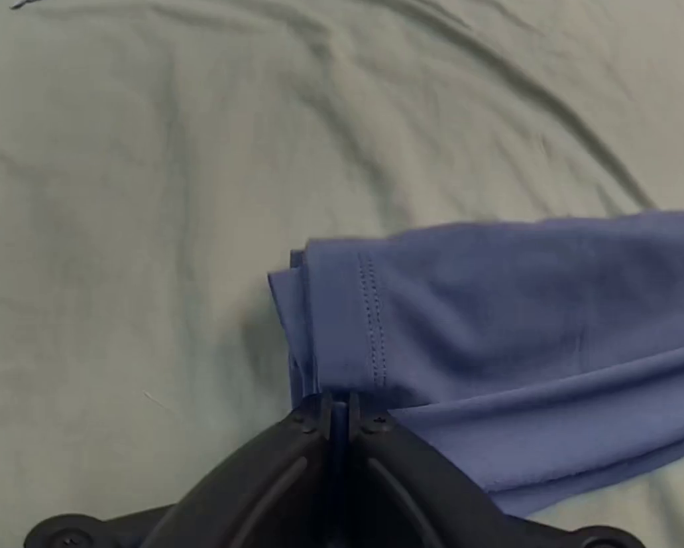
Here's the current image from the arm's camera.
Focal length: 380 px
Query: What's the z-distance of the point at [555, 501] from the camera (mm)? Answer in a sentence.
Result: The point at [555, 501] sits 116 mm from the camera.
Query: Is the point at [588, 80] or is the point at [146, 256] the farther one from the camera? Answer in a sentence.
Result: Of the point at [588, 80] and the point at [146, 256], the one with the larger depth is the point at [588, 80].
Query: Tell me the distance from the camera to the point at [69, 116]. Give it in mm. Answer in a sentence.
Result: From where the picture was taken, the point at [69, 116] is about 196 mm away.
Query: Which is nearer to the camera, would you say: the point at [388, 34] or the point at [478, 367]? Answer in a sentence.
Result: Of the point at [388, 34] and the point at [478, 367], the shallower in depth is the point at [478, 367].
Query: How far does the point at [62, 375] lie from the point of view of this shot (mm)? Answer in a sentence.
Result: In camera coordinates, the point at [62, 375] has a depth of 130 mm.
